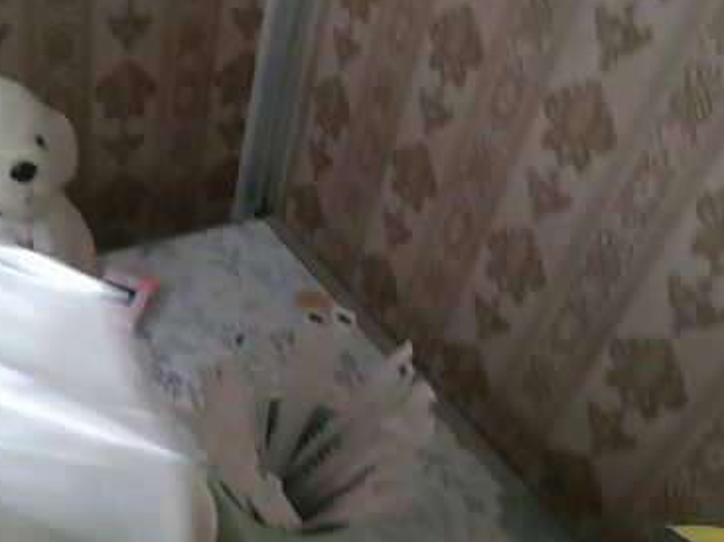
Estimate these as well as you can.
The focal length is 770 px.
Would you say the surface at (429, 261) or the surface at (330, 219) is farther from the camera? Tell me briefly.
The surface at (330, 219).
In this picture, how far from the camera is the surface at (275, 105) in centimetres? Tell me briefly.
89.3 cm or so.
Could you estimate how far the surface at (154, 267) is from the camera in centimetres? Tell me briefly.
The surface at (154, 267) sits about 81.0 cm away.
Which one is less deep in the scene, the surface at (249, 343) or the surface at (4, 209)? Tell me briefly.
I'd say the surface at (4, 209).
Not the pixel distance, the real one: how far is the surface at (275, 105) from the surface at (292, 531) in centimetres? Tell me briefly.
Roughly 57.3 cm in a straight line.
